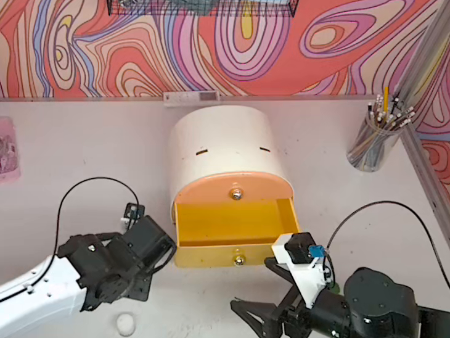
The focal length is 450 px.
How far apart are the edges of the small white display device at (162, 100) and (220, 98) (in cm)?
15.6
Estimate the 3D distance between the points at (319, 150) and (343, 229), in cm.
57.5
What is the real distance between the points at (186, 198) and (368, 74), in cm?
71.5
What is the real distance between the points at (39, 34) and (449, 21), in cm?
97.1
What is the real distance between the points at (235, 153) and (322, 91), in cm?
58.1
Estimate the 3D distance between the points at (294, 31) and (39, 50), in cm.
64.2
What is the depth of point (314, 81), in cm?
123.4
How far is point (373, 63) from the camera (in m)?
1.193
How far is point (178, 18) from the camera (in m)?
1.088
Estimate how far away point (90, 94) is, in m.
1.254
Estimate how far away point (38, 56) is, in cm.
115.9
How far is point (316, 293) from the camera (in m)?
0.591
